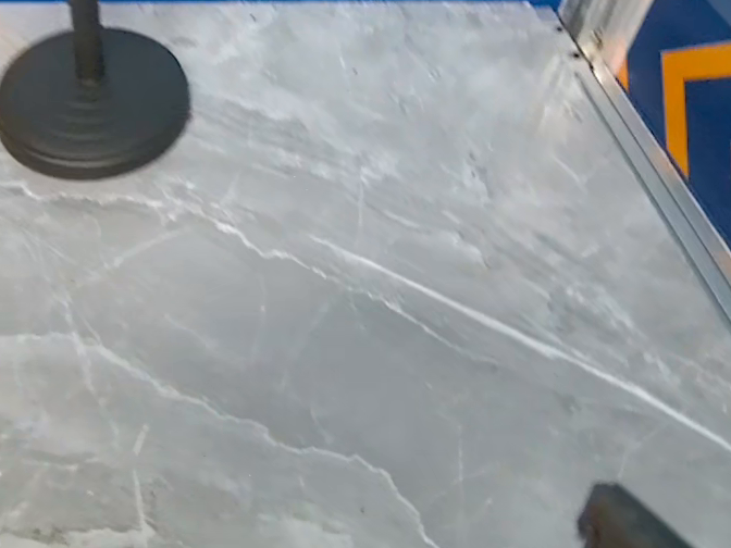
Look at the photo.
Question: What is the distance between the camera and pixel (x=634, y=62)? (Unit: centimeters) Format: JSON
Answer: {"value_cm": 56.7}

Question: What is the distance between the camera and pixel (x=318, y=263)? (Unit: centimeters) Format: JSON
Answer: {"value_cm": 37.9}

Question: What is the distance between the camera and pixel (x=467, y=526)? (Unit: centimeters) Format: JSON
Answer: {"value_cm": 32.3}

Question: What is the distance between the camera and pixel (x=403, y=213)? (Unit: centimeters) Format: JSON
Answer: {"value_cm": 40.8}

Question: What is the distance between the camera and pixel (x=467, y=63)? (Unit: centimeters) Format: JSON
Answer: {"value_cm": 49.3}

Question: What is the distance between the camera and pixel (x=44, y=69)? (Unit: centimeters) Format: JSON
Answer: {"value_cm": 39.6}

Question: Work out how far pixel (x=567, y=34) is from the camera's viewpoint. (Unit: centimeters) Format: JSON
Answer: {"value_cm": 54.8}

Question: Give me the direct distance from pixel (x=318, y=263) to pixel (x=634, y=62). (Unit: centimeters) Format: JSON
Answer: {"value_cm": 32.2}

